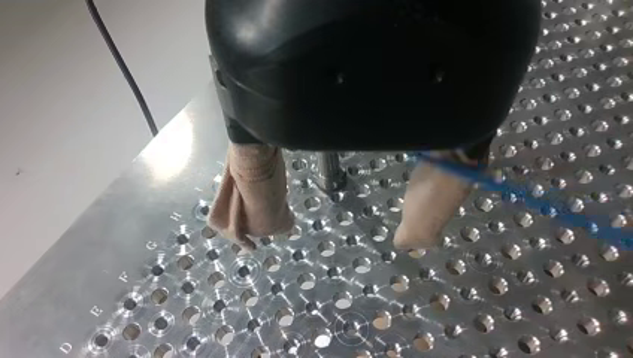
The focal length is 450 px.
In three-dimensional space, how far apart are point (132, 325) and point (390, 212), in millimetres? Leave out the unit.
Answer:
139
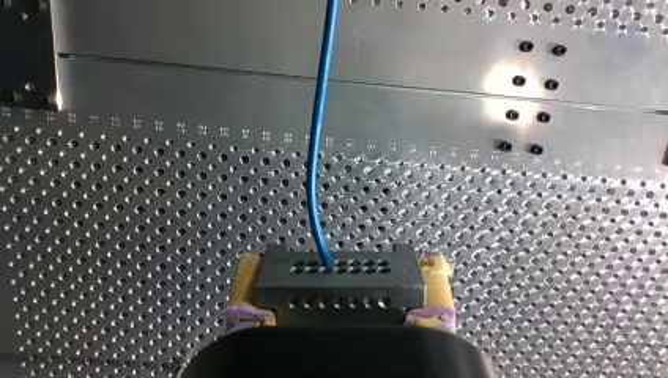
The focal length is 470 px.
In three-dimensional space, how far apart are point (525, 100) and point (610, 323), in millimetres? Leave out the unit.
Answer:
267
